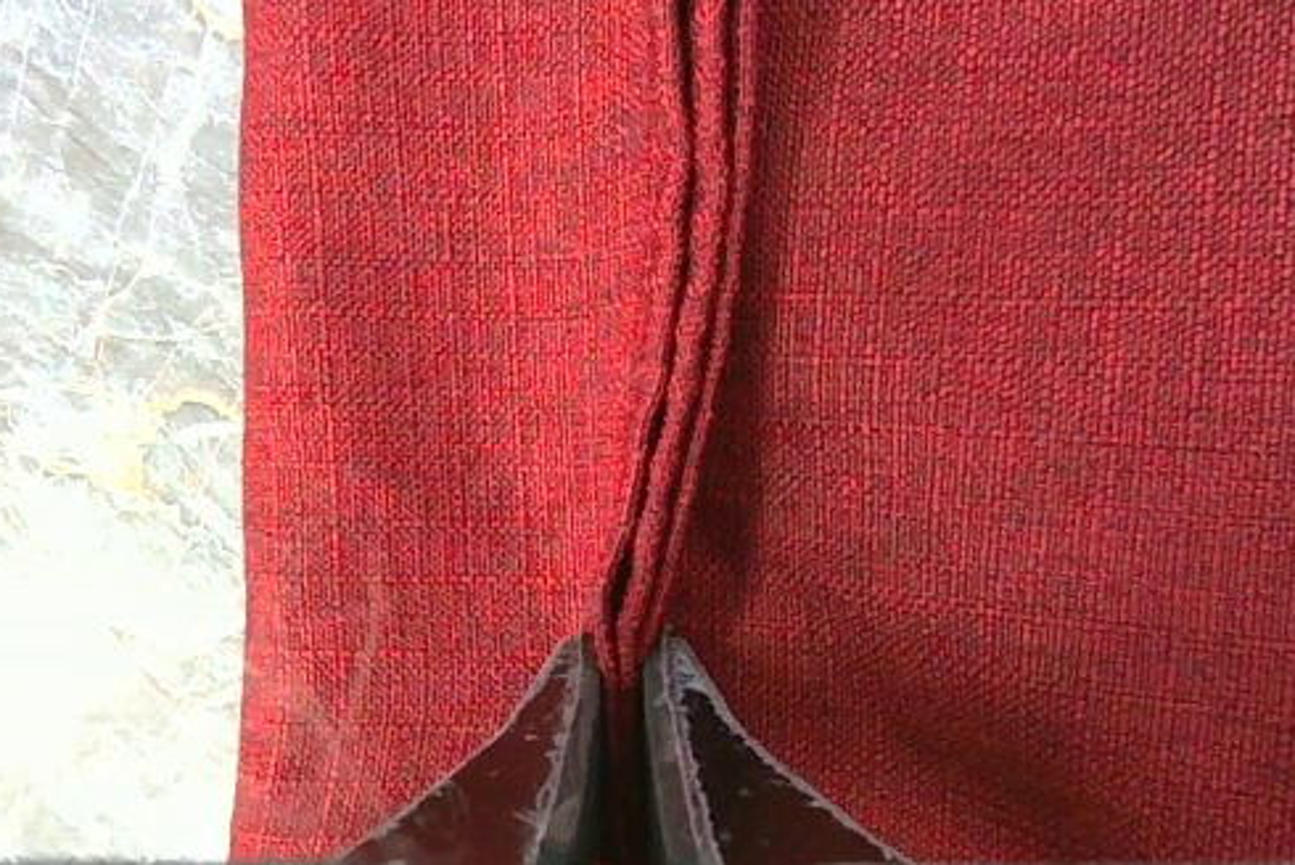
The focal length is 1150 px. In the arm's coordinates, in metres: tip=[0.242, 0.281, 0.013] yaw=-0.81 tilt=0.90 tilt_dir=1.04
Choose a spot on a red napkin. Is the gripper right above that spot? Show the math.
Red napkin: pixel (995, 302)
Spot straight below the gripper: (624, 661)
Gap right in the picture ≈ 0.046 m
Gap up in the picture ≈ 0.043 m
Picture right, in the arm's axes = (cos(yaw), sin(yaw)) = (cos(-0.81), sin(-0.81)) = (0.689, -0.724)
Picture up, in the arm's axes = (-sin(yaw), cos(yaw)) = (0.724, 0.689)
Move = gap right · picture right + gap up · picture up = 0.046 · (0.689, -0.724) + 0.043 · (0.724, 0.689) = (0.063, -0.004) m
Target = tip + move = (0.242, 0.281) + (0.063, -0.004) = (0.305, 0.277) m
Distance to move = √(0.063² + (-0.004)²) = 0.063 m
Lined up (within 0.02 m)? 0.063 ≥ 0.02, so no
